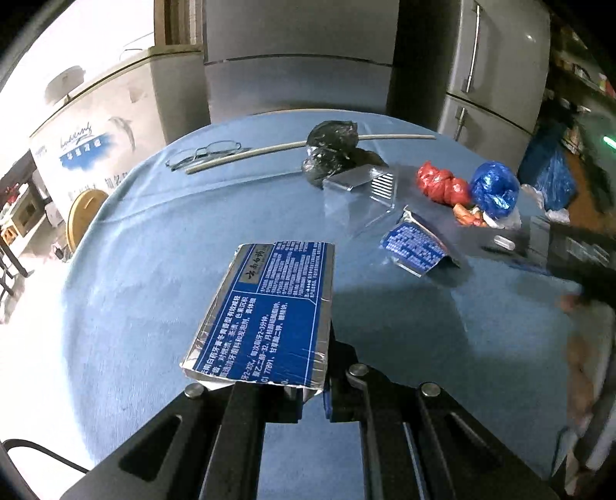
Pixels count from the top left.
What's the depth of the blue bag at (495, 190) in this frame in m? Answer in a sentence.
The camera is 0.191 metres from the blue bag at (495, 190).
Say whether the long white rod at (277, 149) sits closer to the lens than the black bag at (331, 154) does.
nope
distance camera the red bag at (439, 185)
I need it in m. Tell me briefly.
0.256 metres or so.
Tell me the distance between the camera and the round blue table at (146, 292). I need it in m. Answer in a sentence.
The depth is 0.178 metres.
The point at (369, 225) — depth in m? Tell me briefly.
Somewhere near 0.239 metres.
Any idea how far the long white rod at (277, 149) is from the blue bag at (495, 190) in m? Tell me briefly.
0.322 metres
Estimate the camera's range to the point at (363, 390). I need it in m. Tell me briefly.
Looks like 0.070 metres.
Depth reading at the point at (383, 284) in m? Answer in a sentence.
The depth is 0.192 metres.
